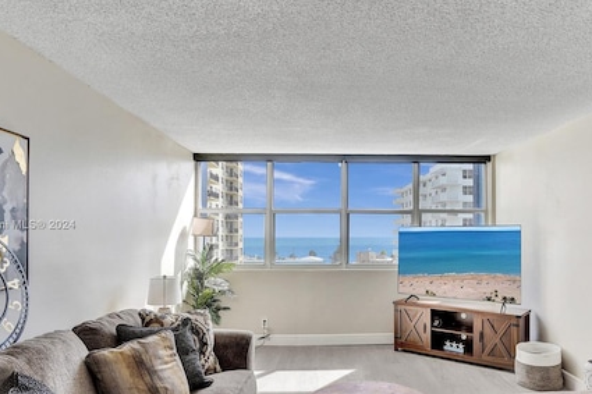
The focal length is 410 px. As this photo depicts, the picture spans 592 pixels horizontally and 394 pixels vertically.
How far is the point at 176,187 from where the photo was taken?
4822mm

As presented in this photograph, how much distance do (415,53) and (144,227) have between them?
2.83 metres

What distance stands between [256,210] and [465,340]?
3079 mm

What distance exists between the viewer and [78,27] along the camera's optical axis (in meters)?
2.21

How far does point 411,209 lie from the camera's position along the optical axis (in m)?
5.36

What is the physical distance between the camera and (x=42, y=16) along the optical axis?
213cm

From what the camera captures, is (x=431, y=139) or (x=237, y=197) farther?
(x=237, y=197)

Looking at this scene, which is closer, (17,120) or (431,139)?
(17,120)

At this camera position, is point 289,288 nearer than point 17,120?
No

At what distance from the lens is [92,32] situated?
226cm

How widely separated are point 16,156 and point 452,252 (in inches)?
159

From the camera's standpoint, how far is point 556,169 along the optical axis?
3.77 meters

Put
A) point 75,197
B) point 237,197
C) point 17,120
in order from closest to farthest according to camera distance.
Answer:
point 17,120
point 75,197
point 237,197

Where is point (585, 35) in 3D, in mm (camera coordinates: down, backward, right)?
(-821, -1977, 1477)

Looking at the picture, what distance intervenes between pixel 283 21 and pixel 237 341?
2.16 metres

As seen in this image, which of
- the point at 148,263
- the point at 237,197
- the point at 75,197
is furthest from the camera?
the point at 237,197

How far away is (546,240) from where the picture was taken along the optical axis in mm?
3908

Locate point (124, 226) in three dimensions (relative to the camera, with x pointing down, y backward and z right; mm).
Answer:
(255, -3530, -1388)

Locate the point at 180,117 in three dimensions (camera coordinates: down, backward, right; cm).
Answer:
(-69, -381, -100)

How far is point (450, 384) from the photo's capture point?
3611 millimetres

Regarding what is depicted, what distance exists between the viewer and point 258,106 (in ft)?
11.2

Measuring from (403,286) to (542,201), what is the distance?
5.96ft

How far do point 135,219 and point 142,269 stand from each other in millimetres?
471
